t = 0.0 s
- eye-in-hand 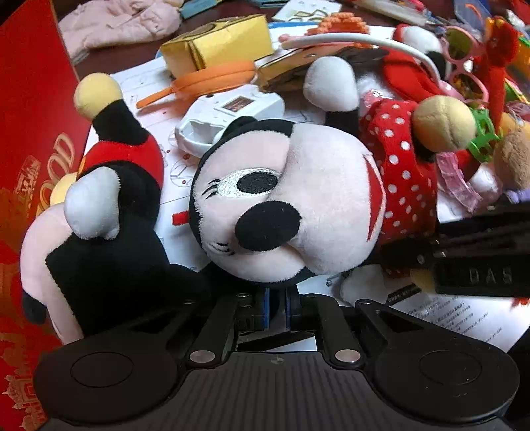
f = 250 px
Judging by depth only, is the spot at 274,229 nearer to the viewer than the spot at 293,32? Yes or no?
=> Yes
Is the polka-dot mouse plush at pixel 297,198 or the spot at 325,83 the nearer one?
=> The polka-dot mouse plush at pixel 297,198
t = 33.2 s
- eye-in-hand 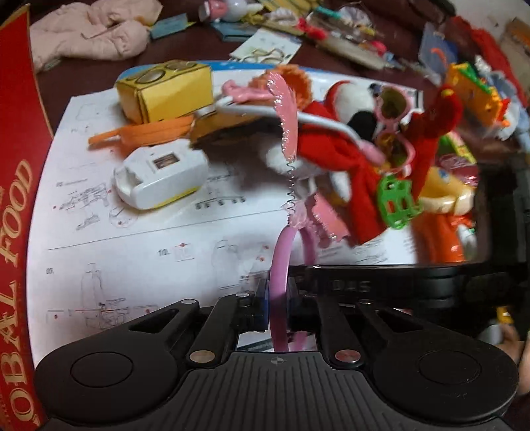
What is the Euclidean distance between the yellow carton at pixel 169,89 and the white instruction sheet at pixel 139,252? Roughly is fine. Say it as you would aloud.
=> One hundred eighty millimetres
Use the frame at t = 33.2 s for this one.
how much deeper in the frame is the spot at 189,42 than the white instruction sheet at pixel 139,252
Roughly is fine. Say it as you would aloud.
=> Three hundred four millimetres
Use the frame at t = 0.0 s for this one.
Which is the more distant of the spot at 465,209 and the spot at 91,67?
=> The spot at 91,67
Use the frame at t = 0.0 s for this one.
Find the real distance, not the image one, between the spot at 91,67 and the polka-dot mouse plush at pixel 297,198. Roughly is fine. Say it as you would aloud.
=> Six hundred twenty-three millimetres
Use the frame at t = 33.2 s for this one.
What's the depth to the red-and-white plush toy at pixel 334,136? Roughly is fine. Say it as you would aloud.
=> Two hundred thirty-three millimetres
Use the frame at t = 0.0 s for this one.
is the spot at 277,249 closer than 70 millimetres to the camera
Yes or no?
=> No
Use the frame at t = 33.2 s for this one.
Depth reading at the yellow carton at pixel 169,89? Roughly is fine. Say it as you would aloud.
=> Two hundred thirty-one millimetres
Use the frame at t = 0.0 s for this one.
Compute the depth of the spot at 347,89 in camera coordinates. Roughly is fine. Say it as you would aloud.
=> One hundred twenty-three millimetres
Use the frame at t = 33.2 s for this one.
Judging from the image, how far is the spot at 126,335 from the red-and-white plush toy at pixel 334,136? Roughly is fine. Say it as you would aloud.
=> Two hundred thirty-six millimetres
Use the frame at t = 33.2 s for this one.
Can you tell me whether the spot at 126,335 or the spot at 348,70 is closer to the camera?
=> The spot at 126,335
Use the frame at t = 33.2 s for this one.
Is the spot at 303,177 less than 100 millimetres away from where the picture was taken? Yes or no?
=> No
